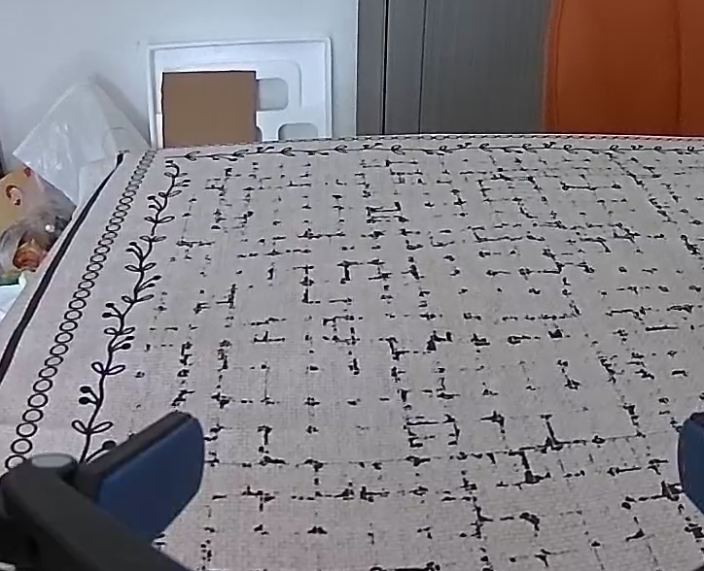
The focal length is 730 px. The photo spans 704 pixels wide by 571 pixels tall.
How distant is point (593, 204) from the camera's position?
1.720 feet

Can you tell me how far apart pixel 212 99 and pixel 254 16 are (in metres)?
0.231

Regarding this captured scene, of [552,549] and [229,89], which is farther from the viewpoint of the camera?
[229,89]

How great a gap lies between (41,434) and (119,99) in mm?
1635

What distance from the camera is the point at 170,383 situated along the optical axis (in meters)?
0.359

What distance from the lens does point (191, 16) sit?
5.571 feet

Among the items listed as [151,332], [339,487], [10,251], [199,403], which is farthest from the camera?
[10,251]

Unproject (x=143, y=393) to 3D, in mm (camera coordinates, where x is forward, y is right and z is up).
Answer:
(352, -106, -55)

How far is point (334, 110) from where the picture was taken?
1849 mm

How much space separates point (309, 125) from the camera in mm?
1835

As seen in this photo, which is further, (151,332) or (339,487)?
(151,332)

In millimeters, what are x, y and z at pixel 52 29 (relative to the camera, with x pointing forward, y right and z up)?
(1680, -794, 643)

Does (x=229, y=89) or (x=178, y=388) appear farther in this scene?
(x=229, y=89)

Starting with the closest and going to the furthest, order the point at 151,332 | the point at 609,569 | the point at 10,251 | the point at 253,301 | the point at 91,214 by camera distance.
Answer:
the point at 609,569
the point at 151,332
the point at 253,301
the point at 91,214
the point at 10,251

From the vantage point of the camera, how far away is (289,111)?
1.815 metres

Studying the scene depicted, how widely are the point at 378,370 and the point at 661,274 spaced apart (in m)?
0.207

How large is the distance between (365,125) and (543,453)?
162.9cm

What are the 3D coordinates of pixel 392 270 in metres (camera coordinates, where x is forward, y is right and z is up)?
(0.443, 0.025, 0.009)

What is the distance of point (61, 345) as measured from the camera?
15.09 inches

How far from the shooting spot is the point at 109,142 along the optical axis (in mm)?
1631

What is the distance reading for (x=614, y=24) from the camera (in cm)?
82.9

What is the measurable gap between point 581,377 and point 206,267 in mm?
240

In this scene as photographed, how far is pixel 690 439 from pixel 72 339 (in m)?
0.349
